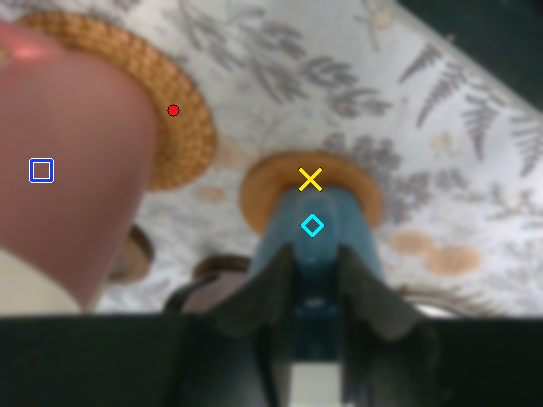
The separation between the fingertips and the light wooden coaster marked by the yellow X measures 3 in.
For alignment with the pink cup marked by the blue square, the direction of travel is left.
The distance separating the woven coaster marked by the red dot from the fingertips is 4 in.
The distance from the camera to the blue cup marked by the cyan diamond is 5 in.
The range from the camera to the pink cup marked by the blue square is 4 in.
